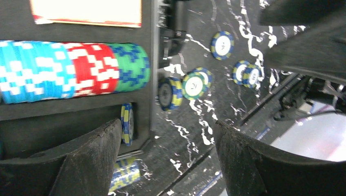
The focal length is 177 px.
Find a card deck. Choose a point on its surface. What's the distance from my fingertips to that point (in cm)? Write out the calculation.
Where the fingertips would meet: at (167, 120), depth ≈ 14.9 cm
Card deck: at (85, 11), depth ≈ 11.3 cm
Forward = object depth − fingertip depth = 11.3 − 14.9 = -3.6 cm
Right of the fingertips ≈ -5.2 cm
Down from the fingertips ≈ -7.4 cm
Distance = √(forward² + right² + down²) = √((-3.6)² + (-5.2)² + (-7.4)²) = 9.7 cm
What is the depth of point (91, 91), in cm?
12.8
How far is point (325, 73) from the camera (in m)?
0.10
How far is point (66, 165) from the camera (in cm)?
6.9
